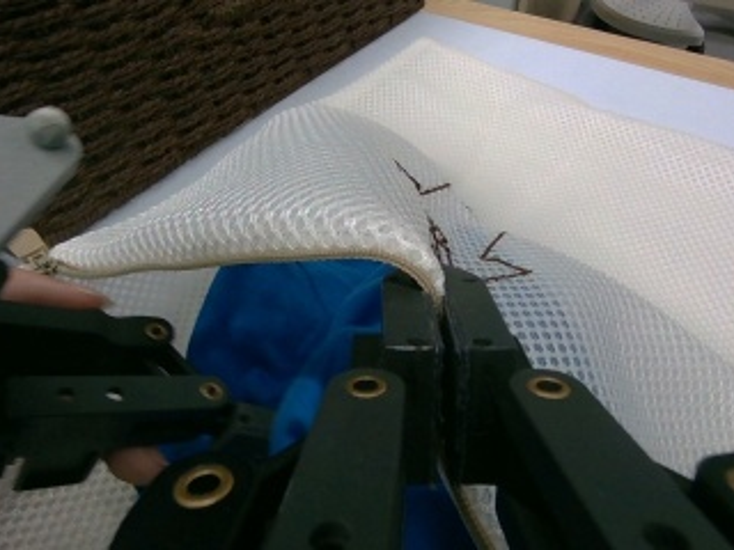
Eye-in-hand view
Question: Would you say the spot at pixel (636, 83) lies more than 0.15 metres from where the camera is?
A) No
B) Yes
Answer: B

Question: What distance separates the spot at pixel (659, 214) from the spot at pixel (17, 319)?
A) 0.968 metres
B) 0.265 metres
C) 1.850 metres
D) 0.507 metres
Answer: B

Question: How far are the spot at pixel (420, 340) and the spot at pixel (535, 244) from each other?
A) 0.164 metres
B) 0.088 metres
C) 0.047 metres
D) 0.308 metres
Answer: A

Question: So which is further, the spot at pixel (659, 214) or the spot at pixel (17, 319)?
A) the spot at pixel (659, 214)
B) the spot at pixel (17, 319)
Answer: A

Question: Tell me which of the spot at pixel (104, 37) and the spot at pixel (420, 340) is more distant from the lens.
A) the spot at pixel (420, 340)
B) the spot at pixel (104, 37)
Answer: B

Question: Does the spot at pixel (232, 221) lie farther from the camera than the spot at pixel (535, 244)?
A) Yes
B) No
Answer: B

